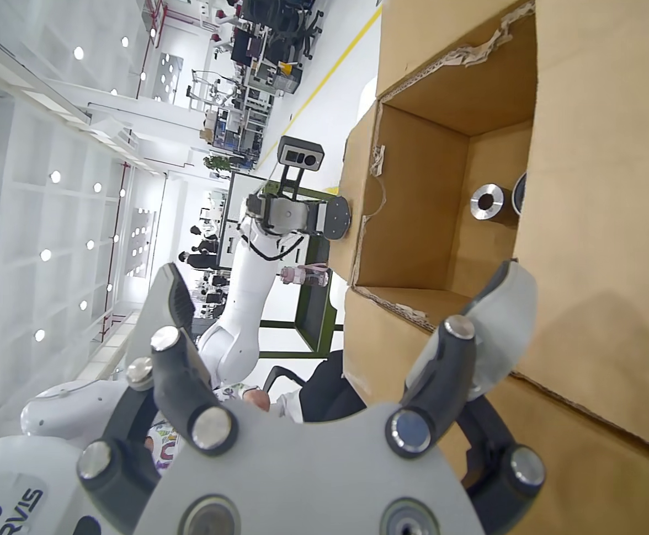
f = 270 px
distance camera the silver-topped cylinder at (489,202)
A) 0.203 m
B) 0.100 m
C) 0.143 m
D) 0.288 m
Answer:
D
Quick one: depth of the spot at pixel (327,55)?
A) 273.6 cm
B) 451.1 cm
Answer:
A
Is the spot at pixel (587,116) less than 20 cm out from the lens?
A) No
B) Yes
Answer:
B
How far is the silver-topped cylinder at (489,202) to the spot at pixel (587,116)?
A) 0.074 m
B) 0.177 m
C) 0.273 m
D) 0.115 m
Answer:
B
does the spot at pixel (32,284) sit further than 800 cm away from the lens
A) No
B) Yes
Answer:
A
